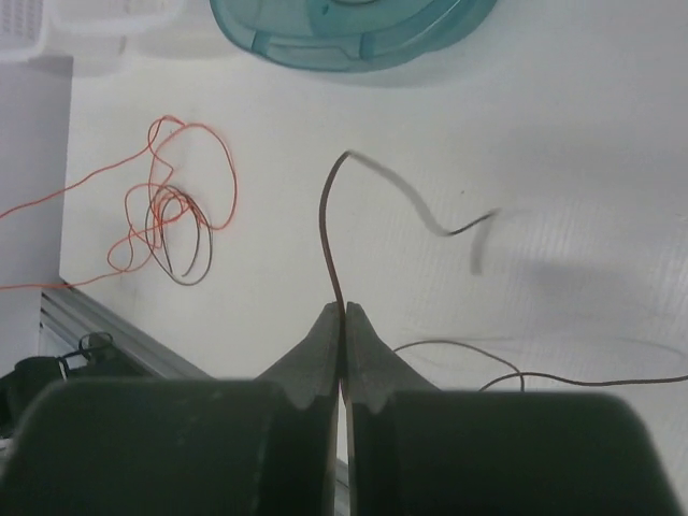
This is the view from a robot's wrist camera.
nearer to lens (the spot at x=644, y=415 / the spot at x=3, y=254):
The spot at x=644, y=415
nearer to lens (the spot at x=74, y=389 / the spot at x=20, y=68):
The spot at x=74, y=389
nearer to lens (the spot at x=346, y=140 / the spot at x=530, y=366):
The spot at x=530, y=366
sensor-to-spot at x=384, y=218 distance:
353 mm
the spot at x=20, y=68 ↔ the spot at x=644, y=415 distance:
909 mm
